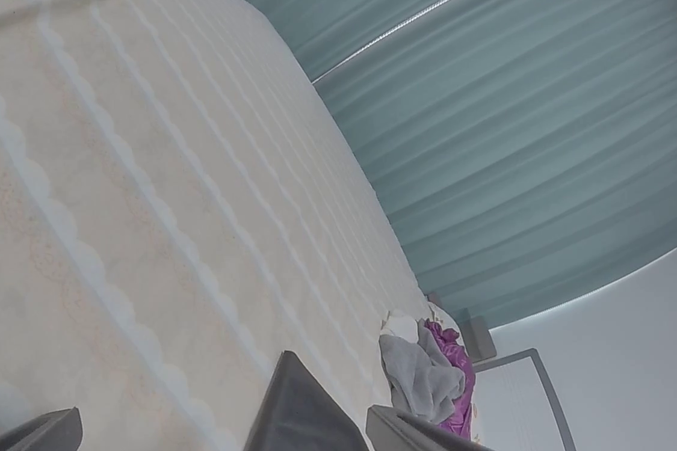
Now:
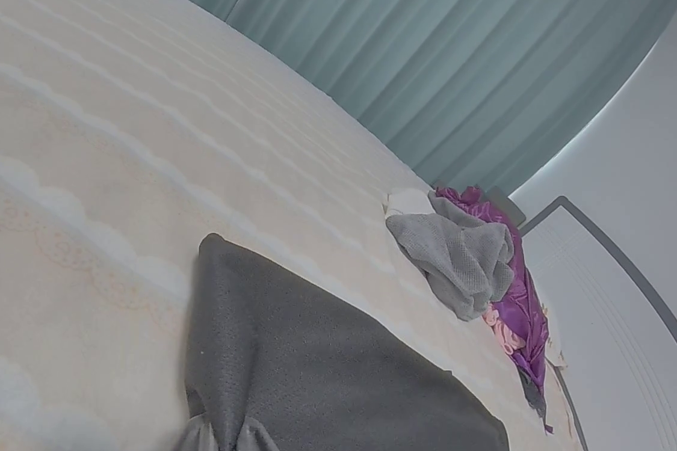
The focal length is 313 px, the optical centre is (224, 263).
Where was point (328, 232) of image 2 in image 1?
[342, 344]
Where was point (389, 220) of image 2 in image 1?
[381, 337]
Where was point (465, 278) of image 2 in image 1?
[417, 400]
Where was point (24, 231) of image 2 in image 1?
[214, 324]
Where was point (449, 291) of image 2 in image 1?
[402, 405]
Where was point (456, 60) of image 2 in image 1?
[494, 198]
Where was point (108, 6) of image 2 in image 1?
[245, 72]
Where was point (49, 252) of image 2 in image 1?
[224, 340]
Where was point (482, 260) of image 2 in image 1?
[436, 392]
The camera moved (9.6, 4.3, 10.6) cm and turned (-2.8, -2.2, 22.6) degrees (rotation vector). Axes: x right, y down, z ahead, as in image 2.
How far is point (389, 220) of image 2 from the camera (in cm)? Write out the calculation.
Match in image 1: (381, 337)
Lens distortion: too large to triangulate
Depth by eye ≈ 38.6 cm
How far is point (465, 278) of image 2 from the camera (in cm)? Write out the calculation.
Match in image 1: (417, 400)
Lens distortion: too large to triangulate
Depth by eye ≈ 32.4 cm
